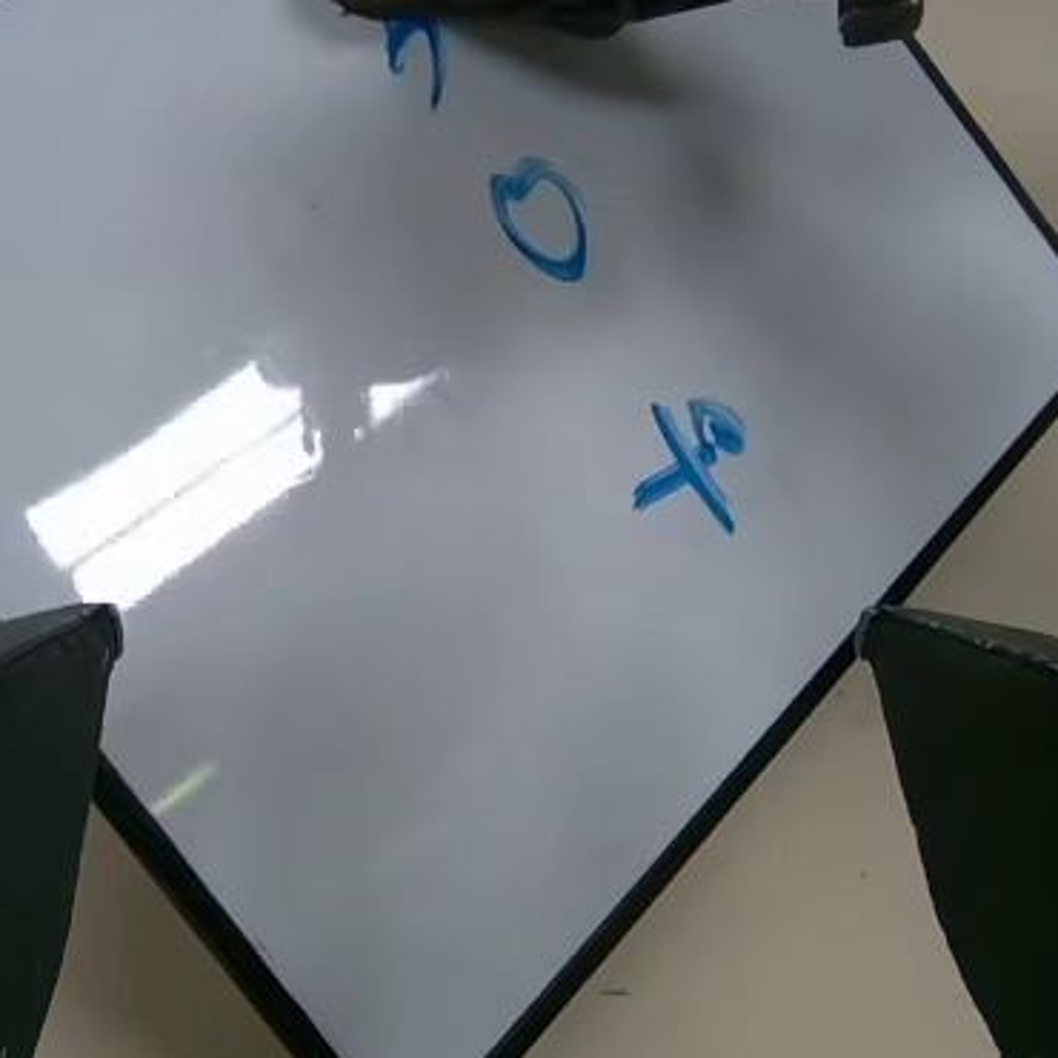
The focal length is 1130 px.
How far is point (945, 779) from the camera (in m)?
0.09
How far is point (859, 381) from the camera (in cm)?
24.6
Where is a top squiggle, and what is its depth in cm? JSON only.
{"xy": [418, 58], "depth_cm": 21.4}
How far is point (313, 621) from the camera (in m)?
0.18
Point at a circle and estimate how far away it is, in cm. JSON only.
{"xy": [539, 227], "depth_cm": 21.6}
